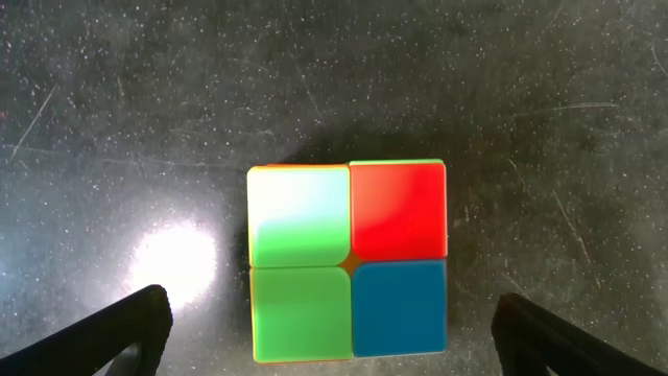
is the spot at (508, 47) nearer to camera compared to the colour cube seen at (348, 261)
(Y/N)

N

is the spot at (350, 286) nearer to camera compared to the spot at (182, 291)
(Y/N)

Y

how far between the spot at (291, 99) and the colour cube seen at (348, 261)
Give it in metres. Tell me briefly.

Approximately 0.074 meters.

Depth to the spot at (449, 136), please. Give it in metres. Answer in a sentence.

I'd say 0.138 meters.

distance from the spot at (350, 286) to the spot at (182, 84) in metres? Tell me briefly.

About 0.101 meters apart.

Need depth of the spot at (182, 84) from the camera. Give it in metres. Answer in a sentence.

It's 0.131 meters away.

What's the camera depth reading for the spot at (57, 243) in metres? Tell me briefly.

Roughly 0.130 meters.

Measure the straight-line distance from the spot at (182, 291) to the spot at (57, 243). Give it in metres. Tell me briefly.

Looks like 0.050 meters.

